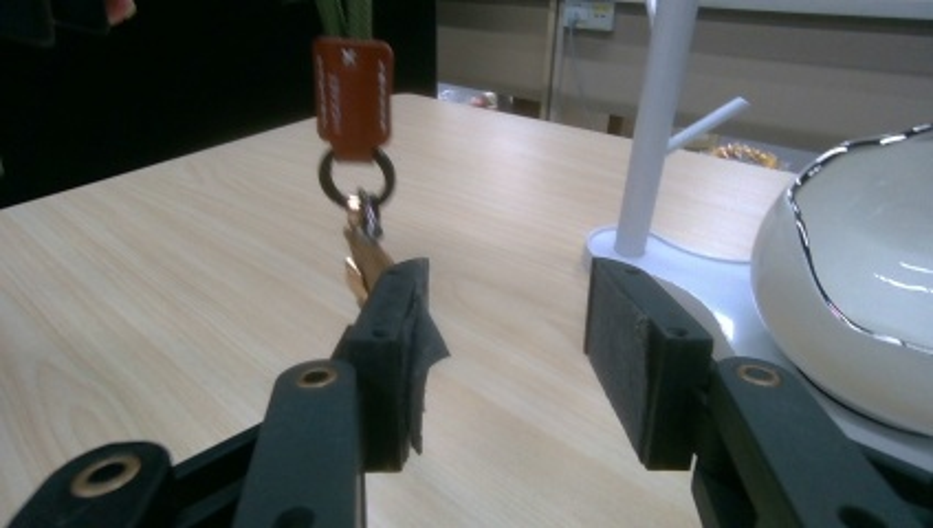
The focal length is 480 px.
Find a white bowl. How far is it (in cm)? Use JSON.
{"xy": [865, 273], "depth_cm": 23.0}
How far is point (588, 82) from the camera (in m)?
1.801
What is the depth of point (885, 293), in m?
0.230
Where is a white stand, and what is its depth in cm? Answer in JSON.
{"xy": [659, 122], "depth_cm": 26.6}
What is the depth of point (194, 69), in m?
0.811
